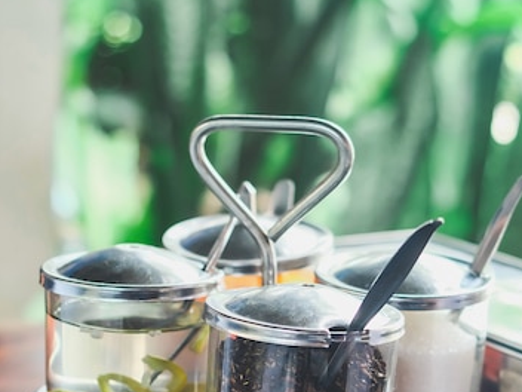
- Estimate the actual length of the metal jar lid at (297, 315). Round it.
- 7 centimetres
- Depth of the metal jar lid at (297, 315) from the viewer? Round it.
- 55 centimetres
